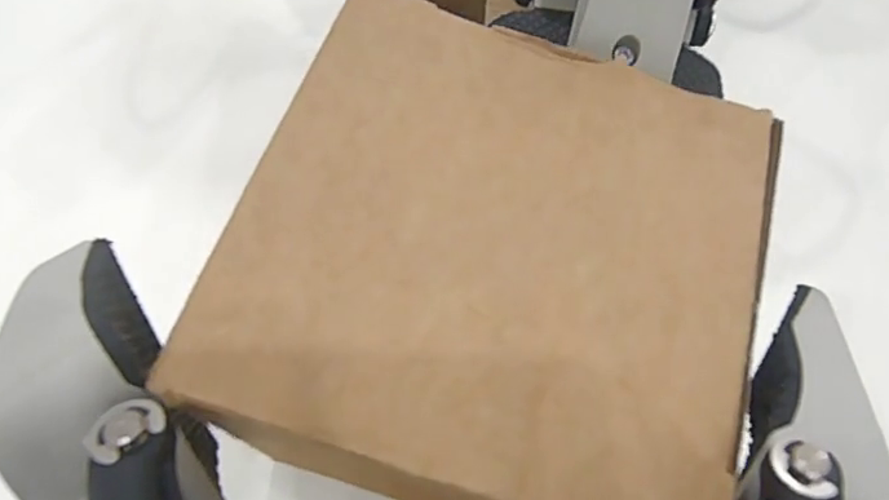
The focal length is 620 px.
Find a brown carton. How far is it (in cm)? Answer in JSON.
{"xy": [514, 176], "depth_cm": 10.8}
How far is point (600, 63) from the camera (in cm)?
11.7
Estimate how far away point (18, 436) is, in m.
0.08
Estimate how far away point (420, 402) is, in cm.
9.2
